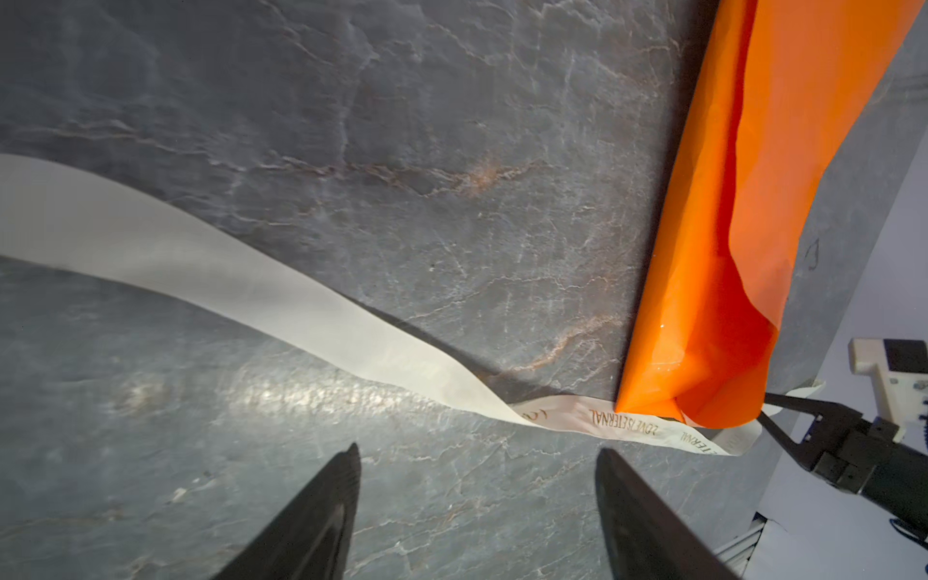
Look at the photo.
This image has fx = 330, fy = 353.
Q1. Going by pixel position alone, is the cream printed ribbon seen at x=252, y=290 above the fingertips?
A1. yes

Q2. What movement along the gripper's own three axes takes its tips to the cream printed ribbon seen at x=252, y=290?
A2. left: 8.0 cm, up: 3.2 cm, forward: 4.7 cm

